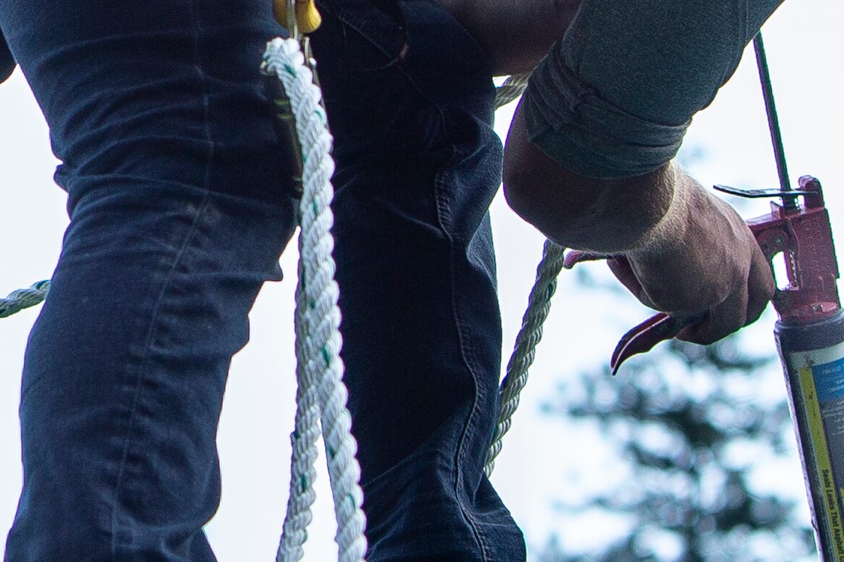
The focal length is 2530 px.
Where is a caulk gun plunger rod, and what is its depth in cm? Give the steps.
Position in the image: (770, 112)
Endpoints: (756, 33), (786, 192)
Apparent size = √((786 - 756)² + (192 - 33)²) = 162 px
Real size ≈ 12.7 cm
Depth = focal length × real size / apparent size = 2530 × 12.7 / 162 = 198.3 cm
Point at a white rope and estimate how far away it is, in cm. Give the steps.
Position in the image: (525, 343)
Endpoints: (487, 471), (557, 245)
Apparent size = √((557 - 487)² + (471 - 245)²) = 237 px
Real size ≈ 17.9 cm
Depth = focal length × real size / apparent size = 2530 × 17.9 / 237 = 191.1 cm
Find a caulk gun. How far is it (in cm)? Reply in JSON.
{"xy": [816, 400], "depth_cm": 182.2}
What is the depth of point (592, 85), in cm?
153.0
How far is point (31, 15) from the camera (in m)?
1.44
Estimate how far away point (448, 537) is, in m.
1.64
